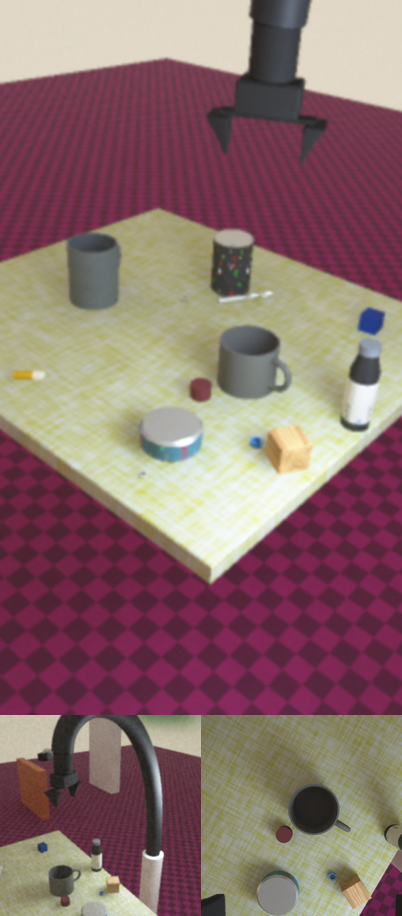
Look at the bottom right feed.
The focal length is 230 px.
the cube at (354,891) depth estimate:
18 inches
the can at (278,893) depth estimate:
18 inches
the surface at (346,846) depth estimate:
19 inches
